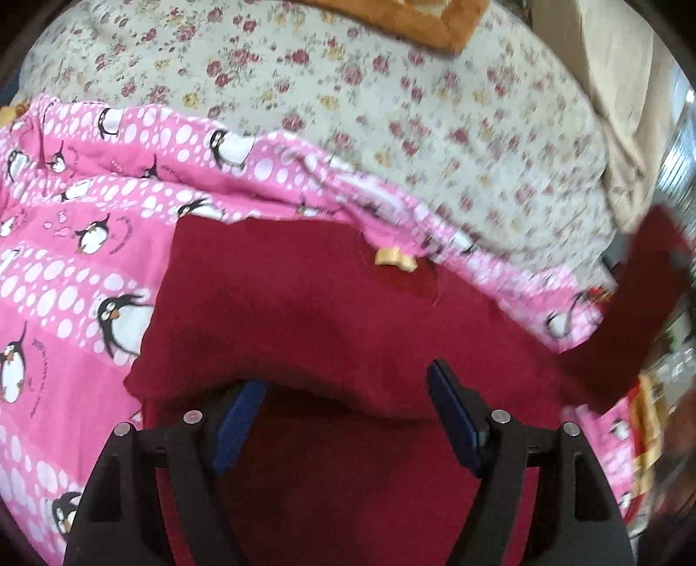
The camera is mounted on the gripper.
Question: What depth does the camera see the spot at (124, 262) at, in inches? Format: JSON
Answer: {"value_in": 5.9}

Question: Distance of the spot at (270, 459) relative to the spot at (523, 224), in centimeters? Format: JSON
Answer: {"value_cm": 48.7}

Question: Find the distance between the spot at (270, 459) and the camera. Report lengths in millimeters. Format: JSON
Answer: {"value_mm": 112}

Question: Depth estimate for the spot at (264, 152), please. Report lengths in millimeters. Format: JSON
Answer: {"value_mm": 234}

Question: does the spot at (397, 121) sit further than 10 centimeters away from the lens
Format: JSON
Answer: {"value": true}

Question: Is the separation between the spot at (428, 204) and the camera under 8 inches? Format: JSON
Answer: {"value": false}

